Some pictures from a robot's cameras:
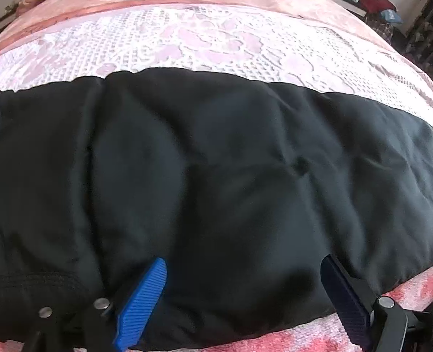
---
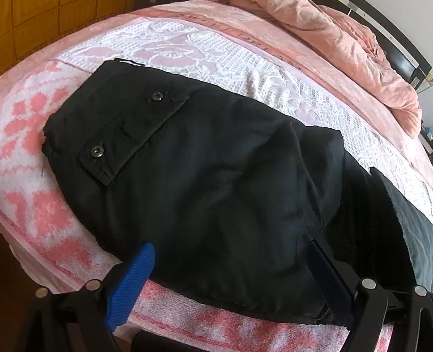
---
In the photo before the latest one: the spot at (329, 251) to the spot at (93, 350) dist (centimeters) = 13.8
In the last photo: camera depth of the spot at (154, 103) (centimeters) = 18.9
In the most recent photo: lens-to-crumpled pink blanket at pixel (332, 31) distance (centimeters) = 64.4
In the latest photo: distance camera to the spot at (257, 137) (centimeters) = 20.7
